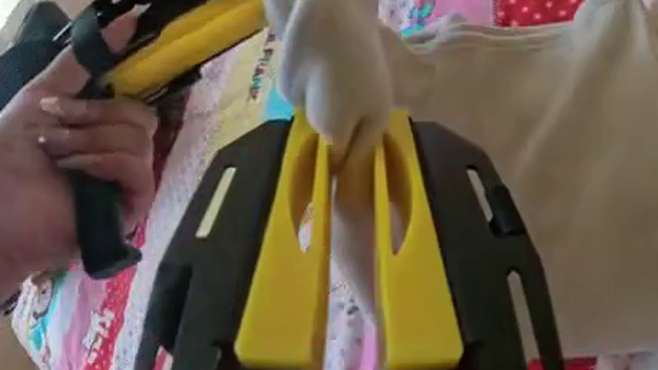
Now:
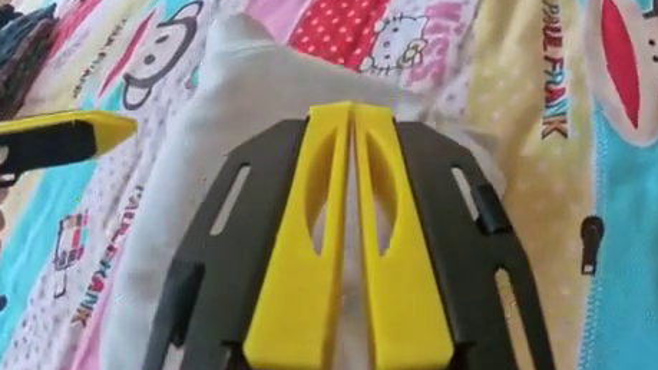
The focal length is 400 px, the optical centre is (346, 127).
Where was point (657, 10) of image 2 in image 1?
out of view
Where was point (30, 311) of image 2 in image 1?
hidden
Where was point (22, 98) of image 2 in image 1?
[178, 113]
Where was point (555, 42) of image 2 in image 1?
out of view
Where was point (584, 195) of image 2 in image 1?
out of view
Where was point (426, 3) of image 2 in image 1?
out of view
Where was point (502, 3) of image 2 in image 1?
out of view
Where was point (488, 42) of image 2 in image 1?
out of view
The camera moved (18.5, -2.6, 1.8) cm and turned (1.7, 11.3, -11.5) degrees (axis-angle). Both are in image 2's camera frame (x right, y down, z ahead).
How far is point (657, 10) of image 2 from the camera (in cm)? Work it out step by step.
Match in image 1: out of view, so can't triangulate
Estimated depth: about 32.8 cm
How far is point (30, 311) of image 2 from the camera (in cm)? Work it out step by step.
Match in image 1: hidden, so can't triangulate
Estimated depth: about 35.2 cm
